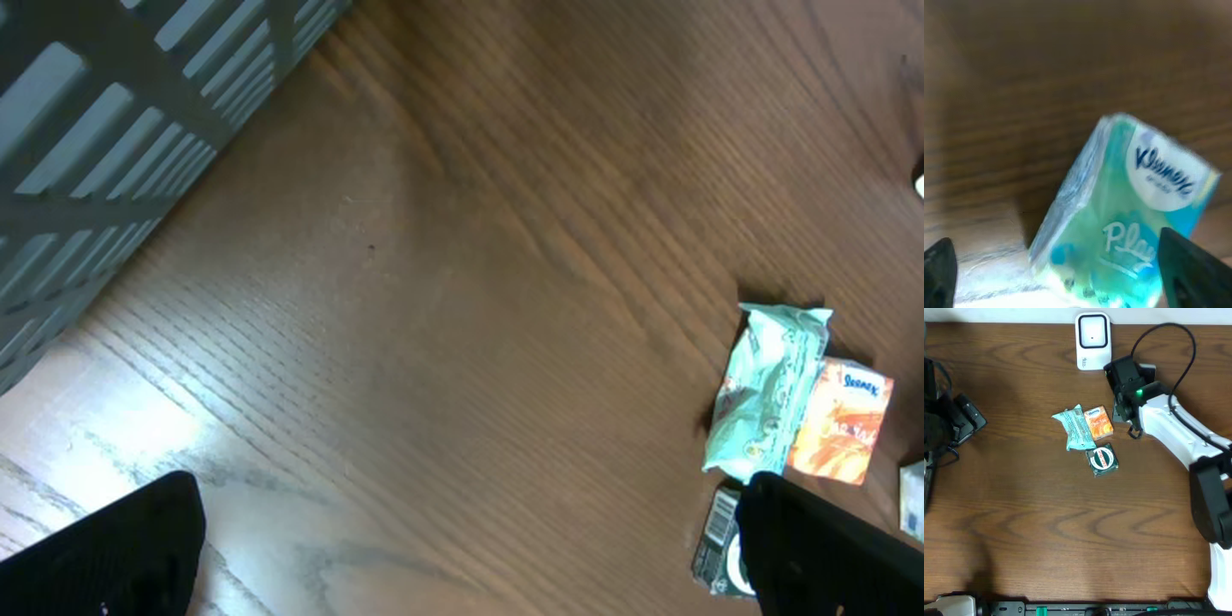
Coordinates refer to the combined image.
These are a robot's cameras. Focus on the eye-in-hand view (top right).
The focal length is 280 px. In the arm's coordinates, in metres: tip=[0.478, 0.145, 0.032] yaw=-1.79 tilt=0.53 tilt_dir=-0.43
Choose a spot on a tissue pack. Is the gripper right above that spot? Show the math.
Tissue pack: at (1123, 217)
Going straight down, the gripper lands at: (1046, 252)
Gap right in the image ≈ 0.028 m
Gap up in the image ≈ 0.013 m
Image right, in the arm's axes = (cos(yaw), sin(yaw)) = (cos(-1.79), sin(-1.79)) = (-0.217, -0.976)
Image up, in the arm's axes = (-sin(yaw), cos(yaw)) = (0.976, -0.217)
Move = gap right × image right + gap up × image up = 0.028 × (-0.217, -0.976) + 0.013 × (0.976, -0.217) = (0.007, -0.030) m
Target = tip + move = (0.478, 0.145) + (0.007, -0.030) = (0.485, 0.115) m
Length of the move = √(0.007² + (-0.030)²) = 0.031 m
Lined up (within 0.02 m)? 0.031 ≥ 0.02, so no
